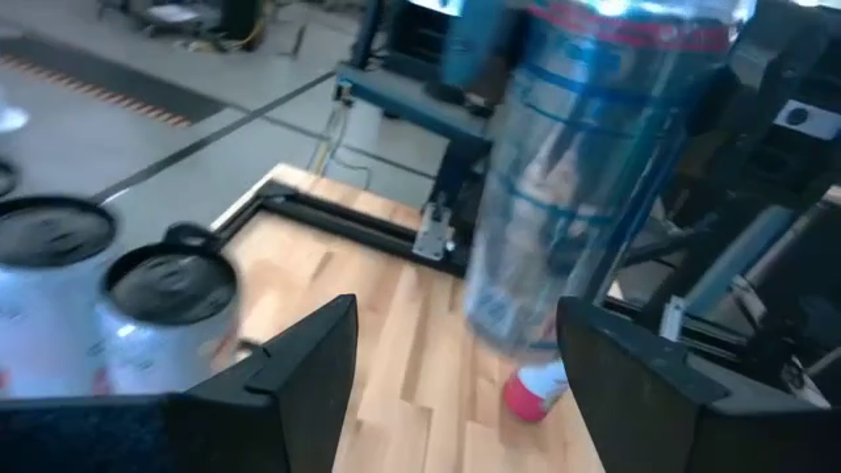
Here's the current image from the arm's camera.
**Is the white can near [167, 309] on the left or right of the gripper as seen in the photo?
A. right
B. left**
B

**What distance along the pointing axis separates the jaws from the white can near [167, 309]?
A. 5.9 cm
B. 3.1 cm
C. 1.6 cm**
A

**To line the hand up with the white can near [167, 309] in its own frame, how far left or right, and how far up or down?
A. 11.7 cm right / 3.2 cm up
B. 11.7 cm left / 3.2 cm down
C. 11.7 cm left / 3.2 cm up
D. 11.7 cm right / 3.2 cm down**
B

